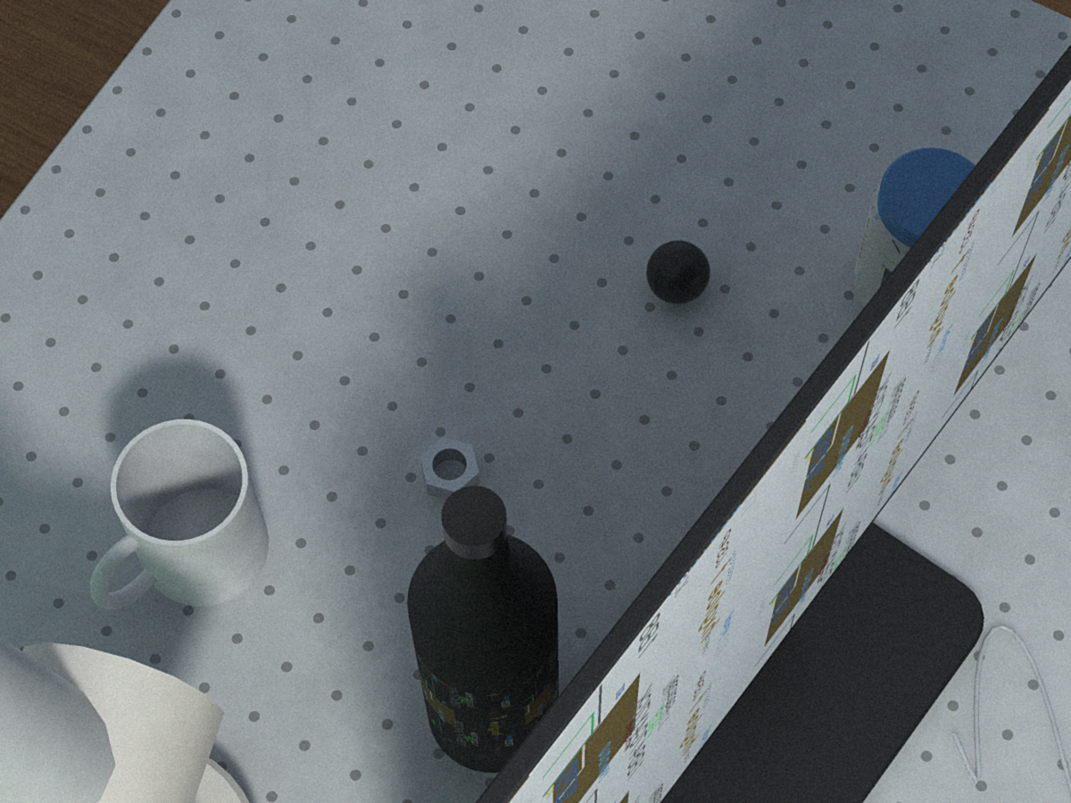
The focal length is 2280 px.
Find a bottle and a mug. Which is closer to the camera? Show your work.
Bottle: pixel (484, 633), depth ≈ 111.6 cm
Mug: pixel (182, 503), depth ≈ 137.2 cm
Depths: 111.6 < 137.2
Closer to the camera: bottle
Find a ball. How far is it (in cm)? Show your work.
Position in the image: (677, 272)
Edges: (646, 272), (709, 272)
Span in pixels = 709 − 646 = 63 px
Actual span ≈ 3.9 cm
Distance = focal length × actual span / span in pixels = 2280 × 3.9 / 63 = 141.1 cm
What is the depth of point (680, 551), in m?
0.87
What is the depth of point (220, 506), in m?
1.37
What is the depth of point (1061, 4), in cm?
264.5
